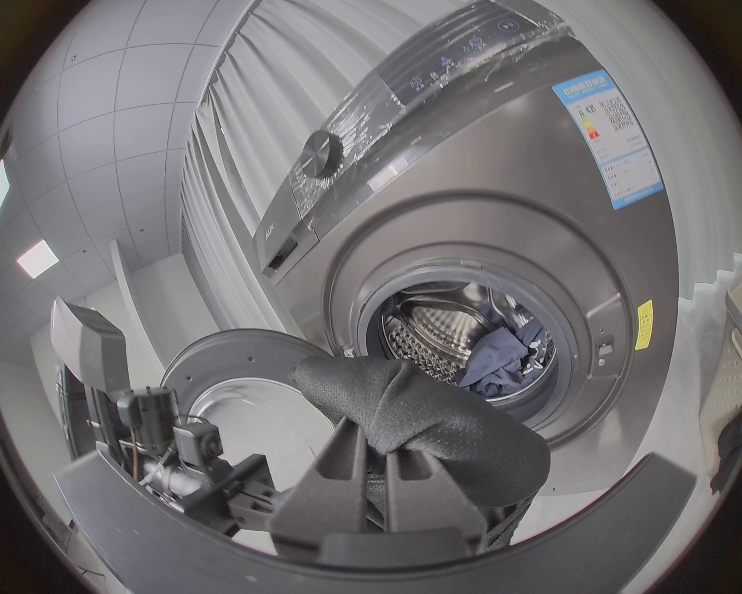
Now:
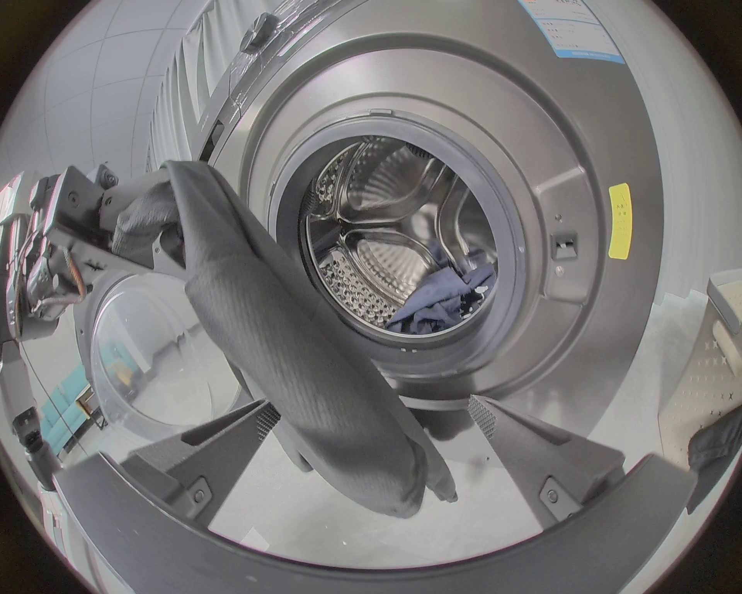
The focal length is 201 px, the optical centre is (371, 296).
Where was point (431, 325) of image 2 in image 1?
[497, 386]
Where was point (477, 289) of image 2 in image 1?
[531, 345]
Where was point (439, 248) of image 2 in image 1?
[490, 309]
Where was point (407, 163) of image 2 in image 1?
hidden
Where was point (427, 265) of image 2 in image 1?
[479, 322]
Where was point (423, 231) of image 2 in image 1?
[474, 293]
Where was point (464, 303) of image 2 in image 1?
[523, 362]
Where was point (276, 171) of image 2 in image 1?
[362, 292]
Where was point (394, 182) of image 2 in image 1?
hidden
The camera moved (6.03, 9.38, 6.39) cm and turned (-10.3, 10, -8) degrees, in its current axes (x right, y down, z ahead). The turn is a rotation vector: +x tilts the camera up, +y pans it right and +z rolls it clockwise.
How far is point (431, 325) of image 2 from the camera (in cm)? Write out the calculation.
Same point in image 1: (497, 386)
Lens distortion: too large to triangulate
Estimated depth ≈ 34.4 cm
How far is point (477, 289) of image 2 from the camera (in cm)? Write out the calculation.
Same point in image 1: (531, 345)
Lens distortion: too large to triangulate
Estimated depth ≈ 37.9 cm
